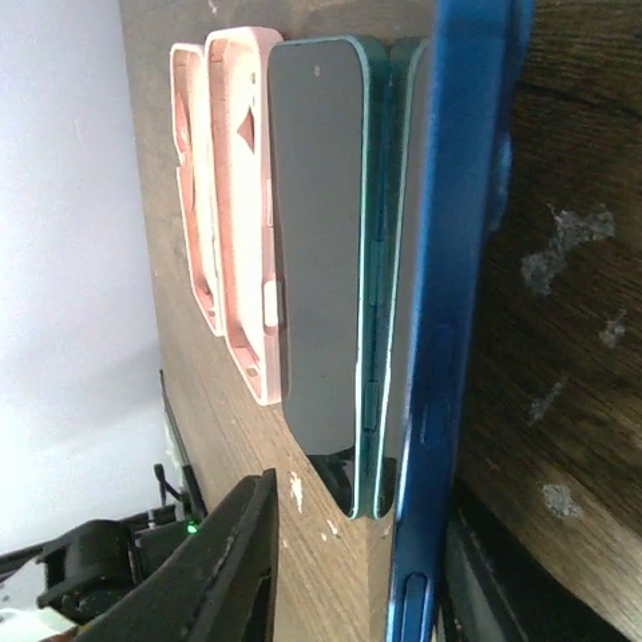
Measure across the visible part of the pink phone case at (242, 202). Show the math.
Actual size ≈ 15.5 cm
Edges: (242, 375), (243, 28)
Apparent size = √((243 - 242)² + (375 - 28)²) = 347 px
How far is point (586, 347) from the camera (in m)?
0.088
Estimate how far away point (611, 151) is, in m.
0.078
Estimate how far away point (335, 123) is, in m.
0.134
